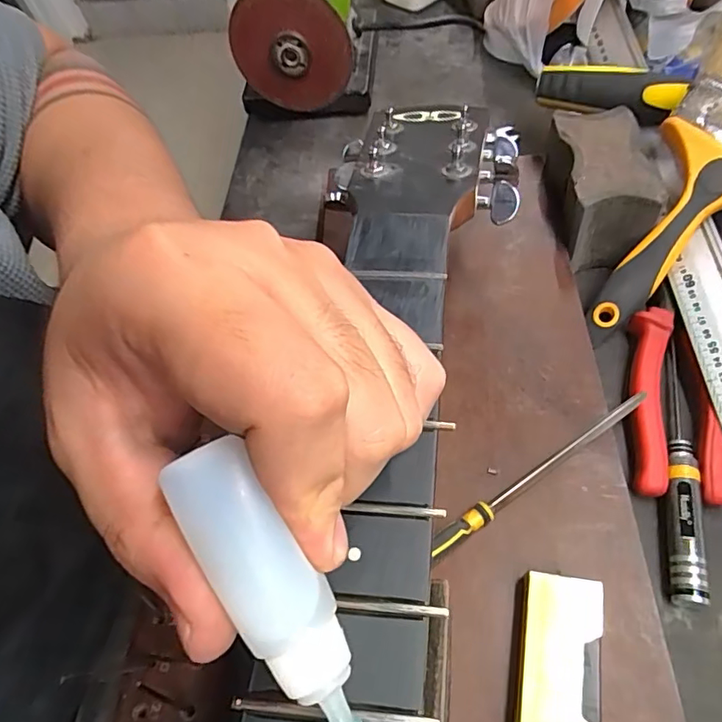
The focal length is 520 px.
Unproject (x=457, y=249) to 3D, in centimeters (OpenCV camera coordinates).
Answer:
(7.3, -7.9, 37.4)

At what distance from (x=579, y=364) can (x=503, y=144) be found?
147 mm

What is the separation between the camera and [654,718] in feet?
0.654

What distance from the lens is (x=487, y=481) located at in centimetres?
26.9

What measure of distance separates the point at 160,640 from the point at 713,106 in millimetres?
443

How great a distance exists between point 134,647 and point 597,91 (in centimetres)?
46.2

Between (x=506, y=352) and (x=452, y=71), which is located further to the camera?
(x=452, y=71)

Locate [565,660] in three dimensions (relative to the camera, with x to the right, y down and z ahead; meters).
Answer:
(0.089, 0.130, 0.208)

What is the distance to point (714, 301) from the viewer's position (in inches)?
11.89

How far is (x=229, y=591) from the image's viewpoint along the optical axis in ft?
0.375

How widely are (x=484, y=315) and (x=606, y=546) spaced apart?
161 millimetres

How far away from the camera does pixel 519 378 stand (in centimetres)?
30.4

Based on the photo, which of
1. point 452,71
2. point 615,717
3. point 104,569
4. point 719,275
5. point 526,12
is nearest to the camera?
point 615,717

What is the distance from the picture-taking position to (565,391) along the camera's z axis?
294mm

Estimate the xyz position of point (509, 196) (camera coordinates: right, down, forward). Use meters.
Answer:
(0.085, -0.091, 0.289)

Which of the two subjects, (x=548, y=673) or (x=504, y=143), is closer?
(x=548, y=673)

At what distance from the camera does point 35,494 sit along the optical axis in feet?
0.834

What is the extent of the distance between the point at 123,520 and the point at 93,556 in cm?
18.1

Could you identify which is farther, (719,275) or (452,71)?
(452,71)

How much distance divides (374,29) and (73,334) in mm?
509

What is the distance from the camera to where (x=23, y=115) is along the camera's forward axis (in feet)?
0.992

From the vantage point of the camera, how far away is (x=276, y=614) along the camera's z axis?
114 millimetres

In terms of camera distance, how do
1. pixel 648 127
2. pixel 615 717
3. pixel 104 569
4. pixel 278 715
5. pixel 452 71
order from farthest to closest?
pixel 452 71 → pixel 648 127 → pixel 104 569 → pixel 615 717 → pixel 278 715
